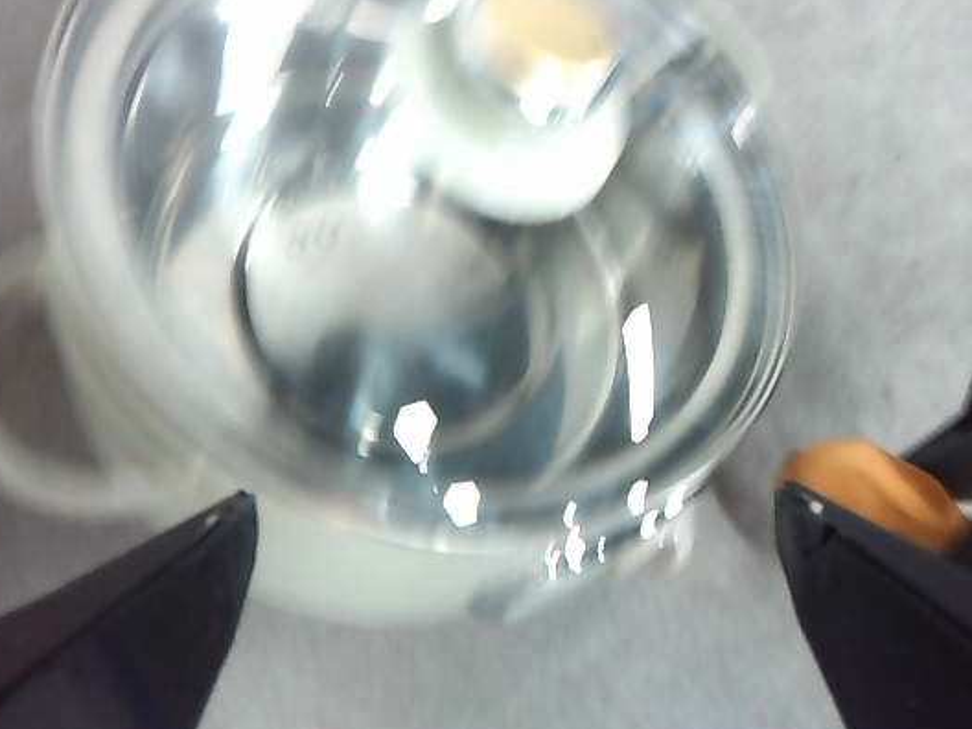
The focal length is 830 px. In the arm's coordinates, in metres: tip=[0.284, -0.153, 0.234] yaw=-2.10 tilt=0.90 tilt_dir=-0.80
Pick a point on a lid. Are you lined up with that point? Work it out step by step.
Lid: pixel (411, 234)
Where the gripper would land if lowered vertically: (329, 682)
Error right in the picture ≈ 0.014 m
Error up in the picture ≈ 0.192 m
Picture right, in the arm's axes = (cos(yaw), sin(yaw)) = (cos(-2.10), sin(-2.10)) = (-0.505, -0.863)
Picture up, in the arm's axes = (-sin(yaw), cos(yaw)) = (0.863, -0.505)
Move = error right × picture right + error up × picture up = 0.014 × (-0.505, -0.863) + 0.192 × (0.863, -0.505) = (0.159, -0.109) m
Goal = tip + move = (0.284, -0.153) + (0.159, -0.109) = (0.443, -0.262) m
Distance to move = √(0.159² + (-0.109)²) = 0.193 m
Lined up (within 0.02 m)? 0.193 ≥ 0.02, so no
